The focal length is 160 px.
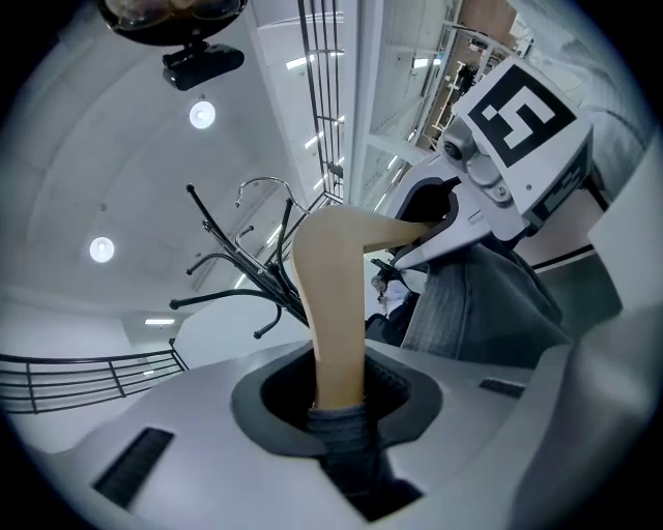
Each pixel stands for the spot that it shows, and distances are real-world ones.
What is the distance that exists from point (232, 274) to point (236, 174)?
14.063ft

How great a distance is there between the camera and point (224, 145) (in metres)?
3.171

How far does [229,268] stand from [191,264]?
1808 millimetres

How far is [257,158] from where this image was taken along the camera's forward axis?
171.71 inches

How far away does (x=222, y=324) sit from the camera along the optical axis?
8.031 feet

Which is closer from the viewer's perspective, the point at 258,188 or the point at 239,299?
the point at 239,299

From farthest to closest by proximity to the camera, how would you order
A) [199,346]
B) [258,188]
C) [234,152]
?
[258,188]
[234,152]
[199,346]

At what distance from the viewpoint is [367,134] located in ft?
7.622

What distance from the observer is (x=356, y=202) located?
4.555m

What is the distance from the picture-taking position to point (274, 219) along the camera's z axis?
22.688 feet

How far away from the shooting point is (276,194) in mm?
6135

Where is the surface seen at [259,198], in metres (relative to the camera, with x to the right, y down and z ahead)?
(-2.802, -2.586, 5.504)

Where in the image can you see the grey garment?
(477,299)

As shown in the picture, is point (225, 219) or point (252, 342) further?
point (225, 219)

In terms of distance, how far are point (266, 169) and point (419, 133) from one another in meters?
4.957

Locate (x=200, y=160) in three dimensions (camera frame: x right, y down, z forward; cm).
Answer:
(-342.5, -271.5, 291.6)

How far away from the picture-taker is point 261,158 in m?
4.476

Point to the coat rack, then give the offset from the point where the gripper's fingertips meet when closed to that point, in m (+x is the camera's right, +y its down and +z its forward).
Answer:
(283, 287), offset (-0.118, -0.002, 0.235)

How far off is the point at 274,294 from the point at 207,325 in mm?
3267
